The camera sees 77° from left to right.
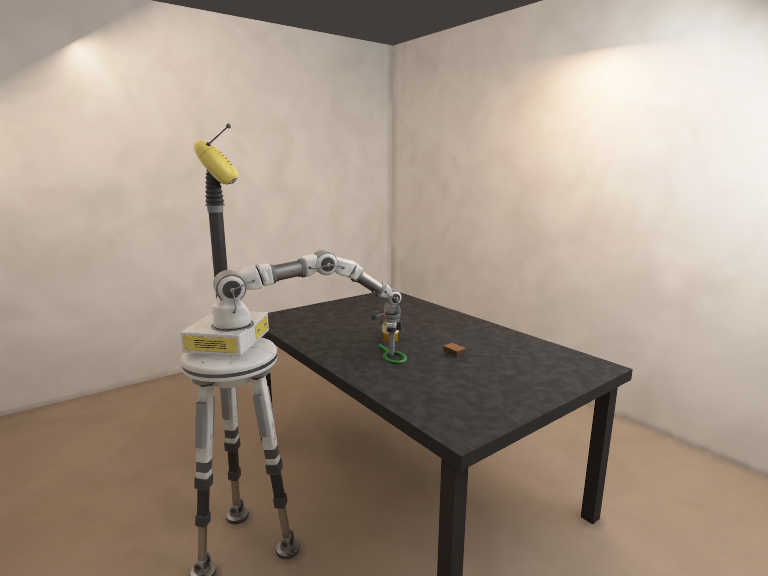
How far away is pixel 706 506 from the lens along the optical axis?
223.8 centimetres

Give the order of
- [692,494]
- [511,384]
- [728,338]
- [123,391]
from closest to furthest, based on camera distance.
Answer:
1. [511,384]
2. [692,494]
3. [728,338]
4. [123,391]

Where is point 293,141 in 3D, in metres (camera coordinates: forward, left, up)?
(3.827, 0.724, 1.171)

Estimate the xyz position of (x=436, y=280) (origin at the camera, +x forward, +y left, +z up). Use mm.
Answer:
(4216, -462, 66)

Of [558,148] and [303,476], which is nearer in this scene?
[303,476]

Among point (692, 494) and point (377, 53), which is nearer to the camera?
point (692, 494)

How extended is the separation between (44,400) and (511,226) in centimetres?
339.0

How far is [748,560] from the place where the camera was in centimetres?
193.4

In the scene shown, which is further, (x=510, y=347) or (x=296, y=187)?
(x=296, y=187)

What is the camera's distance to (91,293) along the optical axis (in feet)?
10.440

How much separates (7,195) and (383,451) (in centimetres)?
265.1

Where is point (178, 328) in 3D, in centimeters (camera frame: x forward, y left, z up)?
(357.5, 153.5, -30.2)

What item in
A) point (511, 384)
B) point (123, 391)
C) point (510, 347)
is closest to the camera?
point (511, 384)

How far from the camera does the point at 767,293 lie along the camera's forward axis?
2335 mm

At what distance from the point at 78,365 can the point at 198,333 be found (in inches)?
83.85

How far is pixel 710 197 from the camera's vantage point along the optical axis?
2.465 meters

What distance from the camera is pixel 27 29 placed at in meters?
2.722

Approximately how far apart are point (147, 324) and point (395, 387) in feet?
7.880

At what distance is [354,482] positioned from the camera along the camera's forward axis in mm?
2399

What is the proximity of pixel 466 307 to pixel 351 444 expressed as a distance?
66.46 inches

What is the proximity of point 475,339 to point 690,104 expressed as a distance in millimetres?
1668

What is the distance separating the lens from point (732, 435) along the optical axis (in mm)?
2549

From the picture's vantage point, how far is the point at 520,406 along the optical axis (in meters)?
1.647
